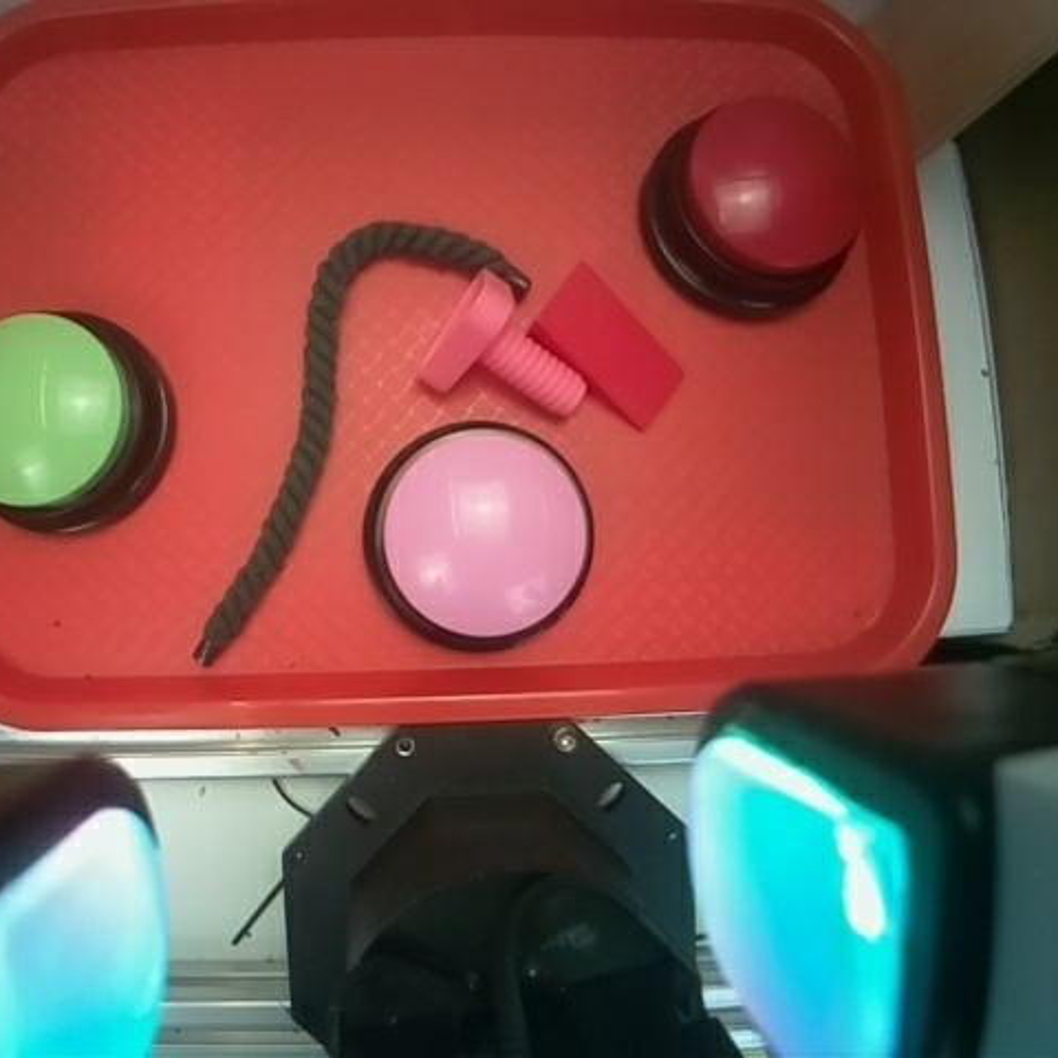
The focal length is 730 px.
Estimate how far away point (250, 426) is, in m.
0.29
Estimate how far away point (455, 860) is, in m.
0.21
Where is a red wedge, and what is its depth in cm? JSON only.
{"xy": [613, 342], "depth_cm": 27.8}
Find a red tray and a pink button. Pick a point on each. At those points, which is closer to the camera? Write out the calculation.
Red tray: pixel (203, 133), depth ≈ 29.5 cm
Pink button: pixel (483, 534), depth ≈ 25.2 cm
Depths: 25.2 < 29.5
Answer: pink button
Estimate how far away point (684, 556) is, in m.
0.29
